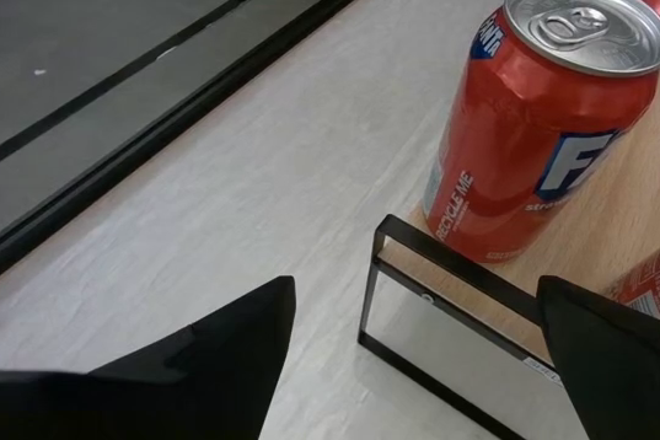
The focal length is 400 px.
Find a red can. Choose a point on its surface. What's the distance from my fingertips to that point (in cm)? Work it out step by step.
Where the fingertips would meet: pixel (413, 292), depth ≈ 11.0 cm
Red can: pixel (545, 121), depth ≈ 12.5 cm
Ahead = object depth - fingertip depth = 12.5 - 11.0 = 1.5 cm
Right of the fingertips ≈ 4.3 cm
Down from the fingertips ≈ -5.1 cm
Straight-line distance = sqrt(ahead^2 + right^2 + down^2) = sqrt(1.5^2 + 4.3^2 + (-5.1)^2) = 6.8 cm
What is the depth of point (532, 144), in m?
0.133
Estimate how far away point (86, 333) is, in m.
0.324
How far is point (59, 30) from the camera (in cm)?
131.9
